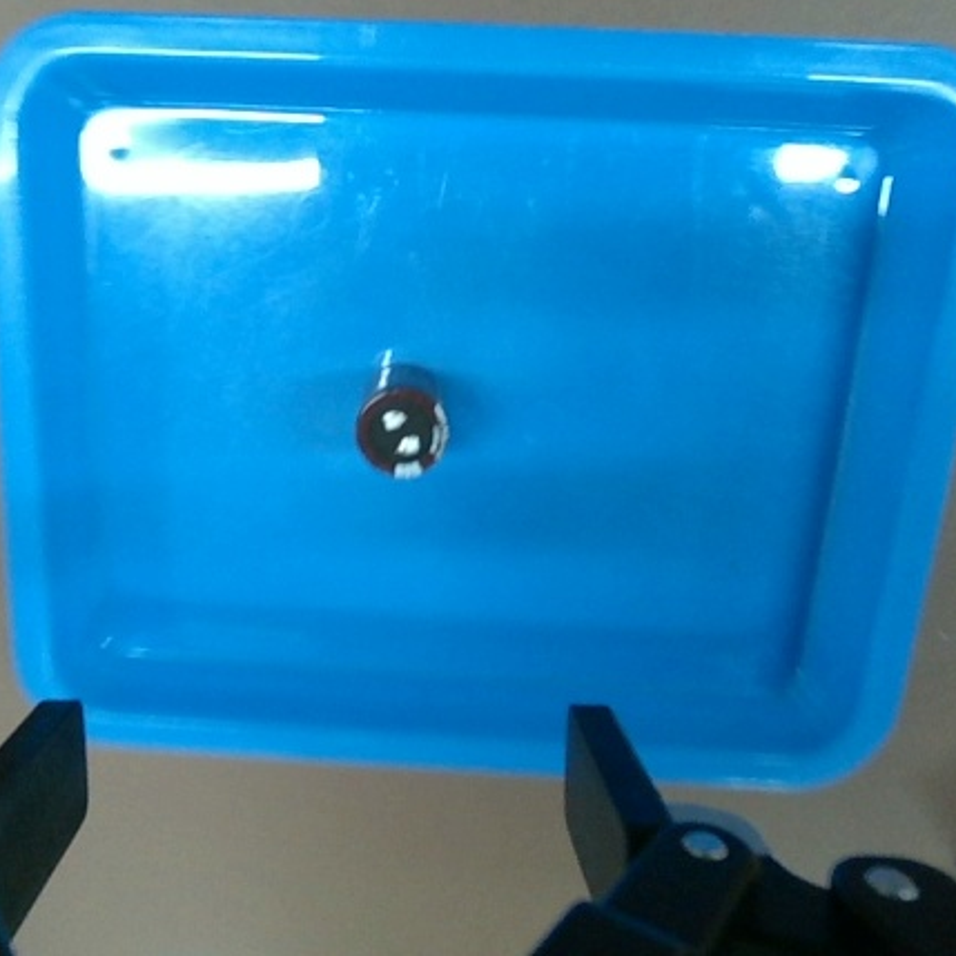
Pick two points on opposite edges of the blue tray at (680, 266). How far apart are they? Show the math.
Actual span ≈ 26.3 cm
Opposite edges: (468, 768), (501, 26)
Span in pixels = √((501 − 468)² + (768 − 26)²) = 743 px
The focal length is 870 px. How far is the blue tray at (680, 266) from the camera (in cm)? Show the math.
Distance = focal length × actual span / span in pixels = 870 × 26.3 / 743 = 30.8 cm
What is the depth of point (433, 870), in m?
0.380
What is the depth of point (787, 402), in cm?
32.1
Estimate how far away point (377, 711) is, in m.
0.340
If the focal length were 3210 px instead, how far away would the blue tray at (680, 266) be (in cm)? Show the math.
Distance = focal length × actual span / span in pixels = 3210 × 26.3 / 743 = 113.6 cm
